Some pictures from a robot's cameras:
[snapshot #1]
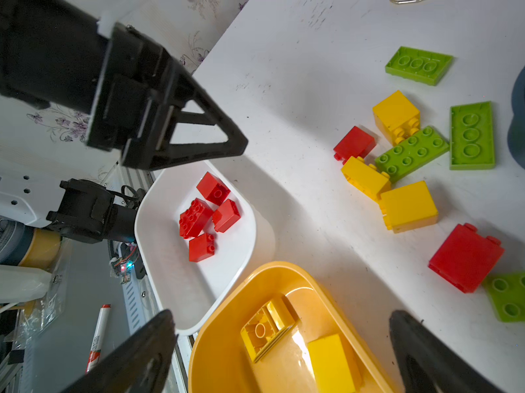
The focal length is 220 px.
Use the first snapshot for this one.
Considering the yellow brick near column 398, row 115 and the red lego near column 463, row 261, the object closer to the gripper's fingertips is the red lego.
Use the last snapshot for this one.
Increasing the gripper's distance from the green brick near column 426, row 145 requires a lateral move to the left.
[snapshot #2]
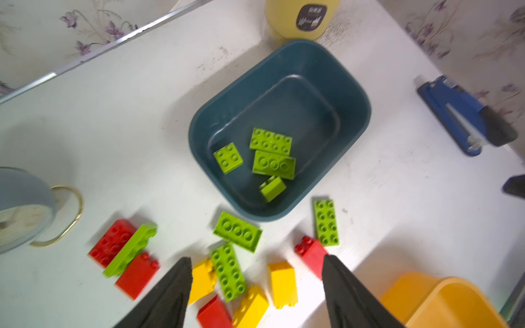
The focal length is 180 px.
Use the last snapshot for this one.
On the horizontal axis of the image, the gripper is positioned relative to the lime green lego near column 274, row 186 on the left.
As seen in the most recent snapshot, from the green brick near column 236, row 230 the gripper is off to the right.
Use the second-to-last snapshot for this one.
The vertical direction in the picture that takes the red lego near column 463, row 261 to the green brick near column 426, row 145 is up.
